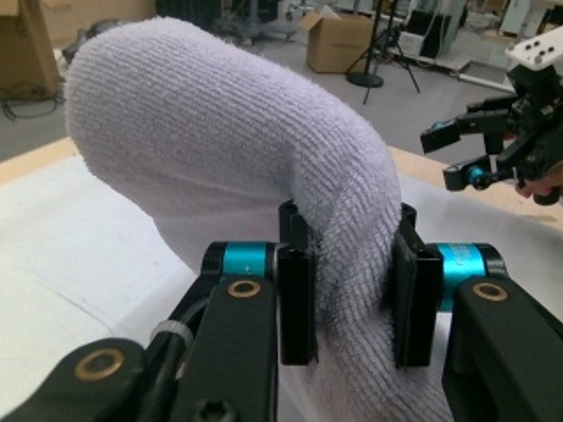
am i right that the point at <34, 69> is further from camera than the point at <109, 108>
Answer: yes
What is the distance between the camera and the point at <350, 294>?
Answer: 3.3 in
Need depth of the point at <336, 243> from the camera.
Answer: 3.4 in
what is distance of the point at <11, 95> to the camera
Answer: 77.9 in
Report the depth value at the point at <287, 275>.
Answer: 3.0 in
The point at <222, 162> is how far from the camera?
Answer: 3.8 in
